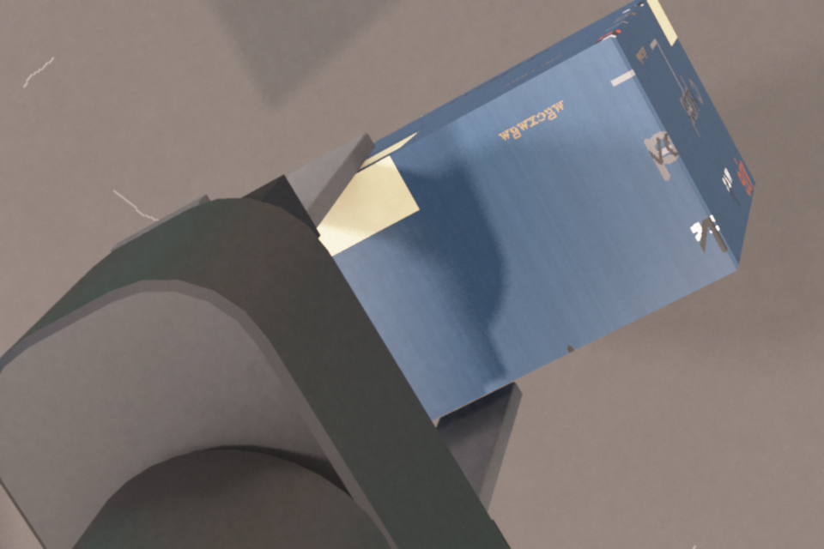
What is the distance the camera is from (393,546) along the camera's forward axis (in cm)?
32.6

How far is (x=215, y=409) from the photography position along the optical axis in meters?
0.32

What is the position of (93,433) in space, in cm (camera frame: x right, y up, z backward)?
(-5.2, -2.6, -32.7)

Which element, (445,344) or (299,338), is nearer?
(299,338)

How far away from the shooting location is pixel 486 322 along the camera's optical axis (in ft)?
1.50

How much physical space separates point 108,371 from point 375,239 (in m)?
0.14

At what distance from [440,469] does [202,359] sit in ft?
0.20

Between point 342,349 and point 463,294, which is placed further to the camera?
point 463,294

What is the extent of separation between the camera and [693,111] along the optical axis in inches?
19.37

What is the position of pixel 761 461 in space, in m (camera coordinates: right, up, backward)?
(0.125, -0.066, -0.706)

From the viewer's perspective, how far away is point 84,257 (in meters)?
0.71

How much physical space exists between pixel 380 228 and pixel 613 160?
0.185 ft

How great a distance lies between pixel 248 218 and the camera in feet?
1.16

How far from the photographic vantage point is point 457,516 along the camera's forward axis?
0.36 m

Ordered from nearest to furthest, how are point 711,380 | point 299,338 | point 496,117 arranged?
point 299,338 → point 496,117 → point 711,380

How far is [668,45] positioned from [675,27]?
221 millimetres

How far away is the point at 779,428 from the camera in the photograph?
2.323 feet

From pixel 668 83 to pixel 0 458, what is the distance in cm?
20.9

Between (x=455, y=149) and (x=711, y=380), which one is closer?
(x=455, y=149)

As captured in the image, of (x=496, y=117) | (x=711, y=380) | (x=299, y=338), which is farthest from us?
(x=711, y=380)

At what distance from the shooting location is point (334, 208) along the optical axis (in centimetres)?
45.9

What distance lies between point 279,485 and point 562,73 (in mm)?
161

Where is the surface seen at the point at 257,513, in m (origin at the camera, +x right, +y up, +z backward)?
(-0.023, -0.036, -0.300)
